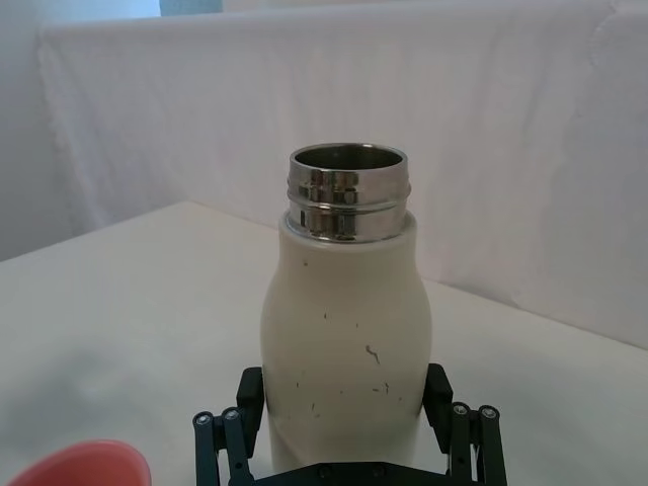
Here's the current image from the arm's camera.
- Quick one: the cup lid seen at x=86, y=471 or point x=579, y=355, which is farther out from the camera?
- point x=579, y=355
